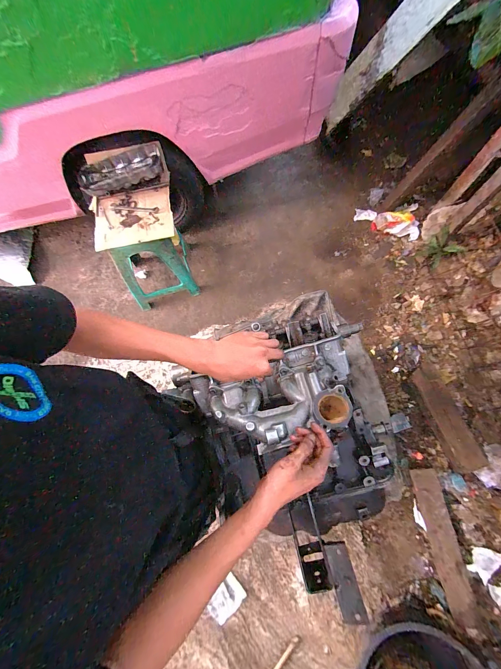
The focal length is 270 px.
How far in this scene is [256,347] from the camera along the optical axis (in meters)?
0.421

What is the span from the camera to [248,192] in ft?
5.194

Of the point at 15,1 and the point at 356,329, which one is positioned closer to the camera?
the point at 356,329

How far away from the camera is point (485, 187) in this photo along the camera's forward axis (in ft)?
3.107

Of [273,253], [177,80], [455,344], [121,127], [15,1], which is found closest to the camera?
[15,1]

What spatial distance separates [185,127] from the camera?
3.226 ft

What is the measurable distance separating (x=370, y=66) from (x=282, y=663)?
2.663 m

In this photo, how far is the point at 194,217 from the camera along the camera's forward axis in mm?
1462

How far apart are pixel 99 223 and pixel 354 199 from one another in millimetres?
1359

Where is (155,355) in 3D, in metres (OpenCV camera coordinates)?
(-0.146, 0.032, 0.413)

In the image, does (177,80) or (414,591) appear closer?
(177,80)

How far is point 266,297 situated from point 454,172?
104.7cm

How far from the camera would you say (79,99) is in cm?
85.0

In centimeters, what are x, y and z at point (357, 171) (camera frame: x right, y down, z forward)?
(63.5, -96.8, 160.3)

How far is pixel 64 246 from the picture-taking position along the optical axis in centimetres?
152.1

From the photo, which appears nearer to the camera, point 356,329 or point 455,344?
point 356,329

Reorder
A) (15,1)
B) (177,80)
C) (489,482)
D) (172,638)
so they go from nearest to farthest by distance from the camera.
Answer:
(172,638) < (15,1) < (177,80) < (489,482)

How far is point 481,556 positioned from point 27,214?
2354 mm

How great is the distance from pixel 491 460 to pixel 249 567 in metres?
1.070

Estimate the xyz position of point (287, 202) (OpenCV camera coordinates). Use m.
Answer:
(0.221, -0.793, 1.621)

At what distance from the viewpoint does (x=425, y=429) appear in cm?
118.8

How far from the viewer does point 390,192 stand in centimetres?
143.5

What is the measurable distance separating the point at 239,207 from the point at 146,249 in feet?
2.392
